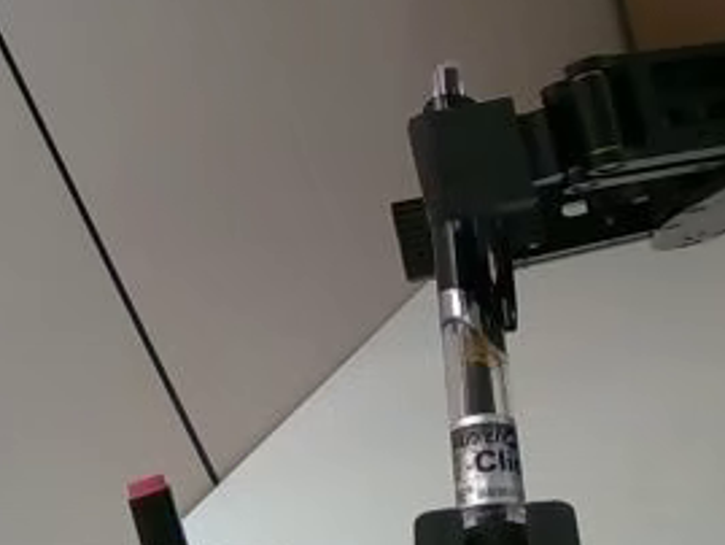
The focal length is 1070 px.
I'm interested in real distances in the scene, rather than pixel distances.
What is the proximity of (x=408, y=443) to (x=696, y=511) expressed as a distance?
0.16 m

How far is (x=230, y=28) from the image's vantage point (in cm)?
58.7

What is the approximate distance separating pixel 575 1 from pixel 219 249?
43.4cm

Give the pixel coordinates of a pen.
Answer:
(473, 368)

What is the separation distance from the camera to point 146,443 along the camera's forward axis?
55.2cm

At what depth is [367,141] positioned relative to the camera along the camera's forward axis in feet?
2.21

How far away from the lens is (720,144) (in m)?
0.16

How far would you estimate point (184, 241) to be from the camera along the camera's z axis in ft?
1.86

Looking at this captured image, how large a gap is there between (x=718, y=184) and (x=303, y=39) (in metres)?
0.47

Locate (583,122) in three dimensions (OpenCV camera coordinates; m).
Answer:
(0.034, -0.023, 0.158)

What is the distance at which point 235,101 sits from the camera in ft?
1.94

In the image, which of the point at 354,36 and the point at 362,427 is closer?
the point at 362,427

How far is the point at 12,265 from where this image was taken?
492 mm

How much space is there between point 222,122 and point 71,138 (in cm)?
9.6

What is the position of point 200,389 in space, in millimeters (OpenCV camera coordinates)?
(-84, 61, 576)

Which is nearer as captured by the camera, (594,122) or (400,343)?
(594,122)

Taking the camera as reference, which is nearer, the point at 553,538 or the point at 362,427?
the point at 553,538

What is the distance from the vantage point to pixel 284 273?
623 mm
